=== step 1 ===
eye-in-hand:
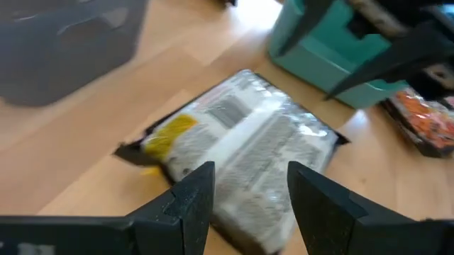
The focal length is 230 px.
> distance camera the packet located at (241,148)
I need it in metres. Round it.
0.15 metres
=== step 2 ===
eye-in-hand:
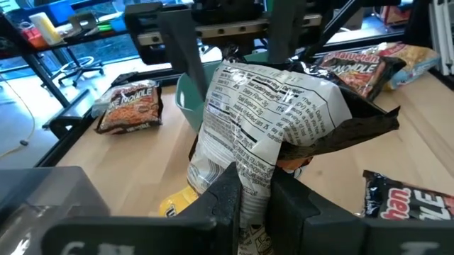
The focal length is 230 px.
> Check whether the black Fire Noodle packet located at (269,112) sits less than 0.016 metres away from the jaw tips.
nope
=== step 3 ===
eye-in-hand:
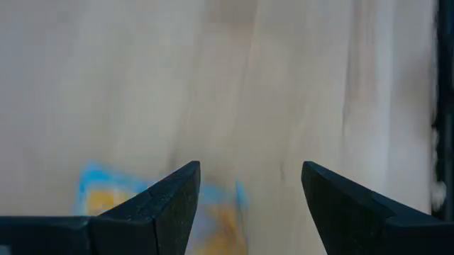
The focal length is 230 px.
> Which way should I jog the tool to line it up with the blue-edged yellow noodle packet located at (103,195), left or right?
left
